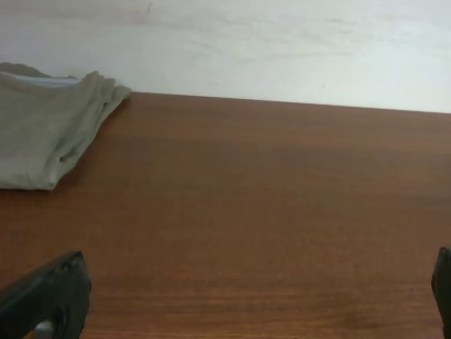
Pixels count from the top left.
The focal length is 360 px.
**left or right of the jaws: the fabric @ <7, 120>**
Should be left.

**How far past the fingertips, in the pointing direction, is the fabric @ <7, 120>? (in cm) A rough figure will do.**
Around 32 cm forward.

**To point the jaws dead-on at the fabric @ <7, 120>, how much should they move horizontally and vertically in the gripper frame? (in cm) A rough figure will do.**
Move the gripper 30 cm left and 9 cm down.

